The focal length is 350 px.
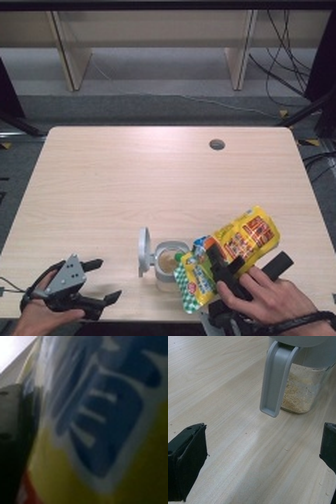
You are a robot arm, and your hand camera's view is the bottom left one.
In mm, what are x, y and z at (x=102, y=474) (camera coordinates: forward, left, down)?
(60, -3, 9)

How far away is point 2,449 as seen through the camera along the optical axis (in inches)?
3.59

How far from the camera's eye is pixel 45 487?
0.068 metres

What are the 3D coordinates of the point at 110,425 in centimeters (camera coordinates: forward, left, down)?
(5.9, -0.4, 0.1)

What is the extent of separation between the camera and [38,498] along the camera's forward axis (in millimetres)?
69

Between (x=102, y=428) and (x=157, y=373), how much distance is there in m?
0.013

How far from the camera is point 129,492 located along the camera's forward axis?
0.192ft

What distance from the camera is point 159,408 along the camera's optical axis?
0.181 feet

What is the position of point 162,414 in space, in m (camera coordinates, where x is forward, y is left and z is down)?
(0.055, -0.012, -0.001)

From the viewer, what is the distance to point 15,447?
92 millimetres

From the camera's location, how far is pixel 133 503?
0.058 m

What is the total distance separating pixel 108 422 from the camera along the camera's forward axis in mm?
59

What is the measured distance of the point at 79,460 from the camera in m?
0.063
